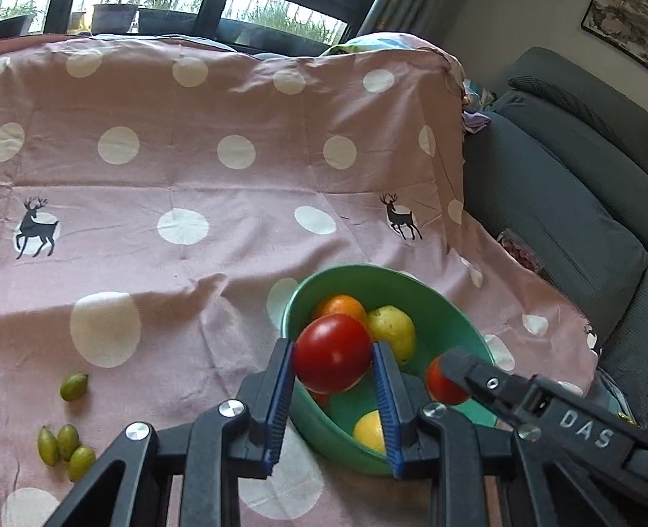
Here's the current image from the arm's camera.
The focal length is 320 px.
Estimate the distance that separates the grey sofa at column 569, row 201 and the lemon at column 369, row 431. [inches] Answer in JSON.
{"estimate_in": 29.5}
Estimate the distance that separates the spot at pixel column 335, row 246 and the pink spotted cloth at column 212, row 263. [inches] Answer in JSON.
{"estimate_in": 6.9}
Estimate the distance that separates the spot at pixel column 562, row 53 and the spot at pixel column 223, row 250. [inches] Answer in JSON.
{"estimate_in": 50.9}
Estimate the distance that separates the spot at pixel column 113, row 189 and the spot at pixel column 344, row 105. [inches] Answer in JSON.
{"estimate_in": 18.0}
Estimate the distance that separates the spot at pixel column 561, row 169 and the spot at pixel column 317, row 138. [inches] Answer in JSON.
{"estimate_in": 26.1}
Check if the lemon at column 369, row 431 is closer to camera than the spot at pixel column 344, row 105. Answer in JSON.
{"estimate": true}
